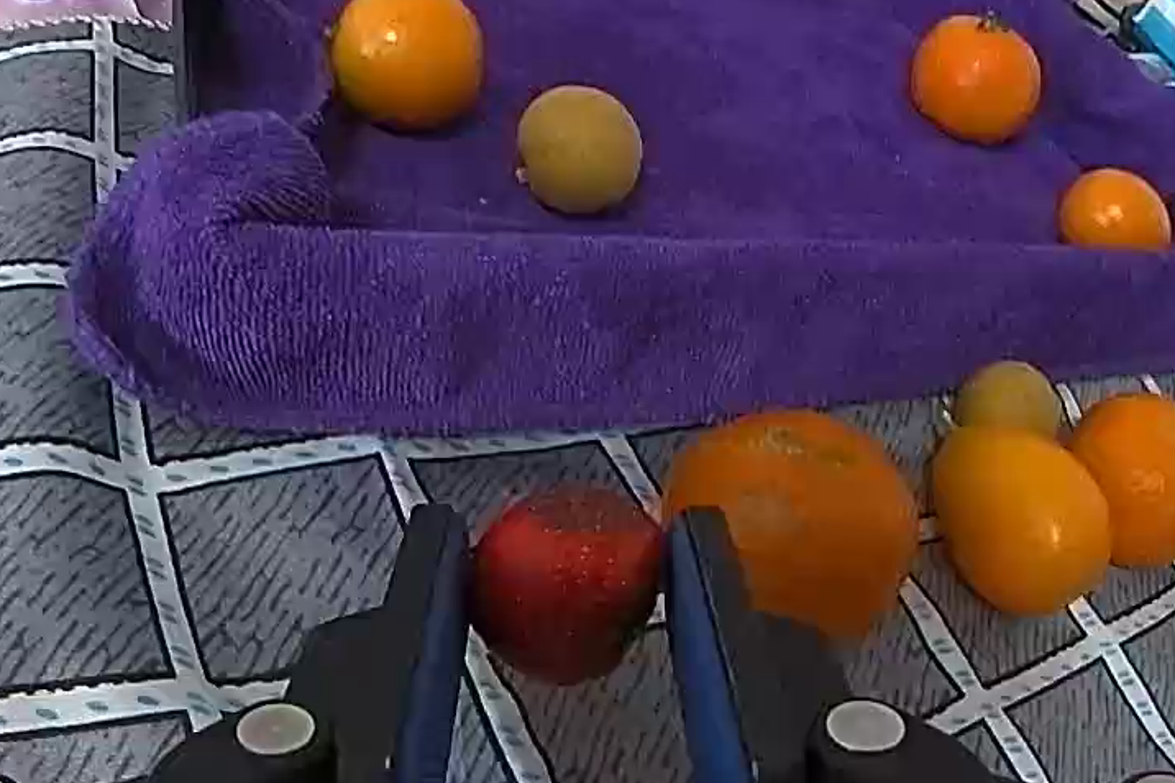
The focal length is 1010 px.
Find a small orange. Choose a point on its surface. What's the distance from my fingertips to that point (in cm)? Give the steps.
Where the fingertips would meet: pixel (562, 544), depth ≈ 13.1 cm
Small orange: pixel (402, 46), depth ≈ 20.7 cm
Ahead = object depth - fingertip depth = 20.7 - 13.1 = 7.6 cm
Right of the fingertips ≈ -3.4 cm
Down from the fingertips ≈ -8.4 cm
Total distance = sqrt(ahead^2 + right^2 + down^2) = sqrt(7.6^2 + (-3.4)^2 + (-8.4)^2) = 11.8 cm
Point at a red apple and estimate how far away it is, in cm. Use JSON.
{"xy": [566, 565], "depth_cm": 10.6}
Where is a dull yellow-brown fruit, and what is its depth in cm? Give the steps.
Pixel: (576, 137)
Opposite edges: (519, 150), (642, 150)
Apparent span = 642 - 519 = 123 px
Physical span ≈ 2.6 cm
Distance = focal length * physical span / apparent span = 1010 * 2.6 / 123 = 21.3 cm
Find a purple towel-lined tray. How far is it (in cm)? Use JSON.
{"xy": [284, 261], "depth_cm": 13.9}
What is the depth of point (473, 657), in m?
0.138
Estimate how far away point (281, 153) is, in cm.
15.2
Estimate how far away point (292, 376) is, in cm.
15.1
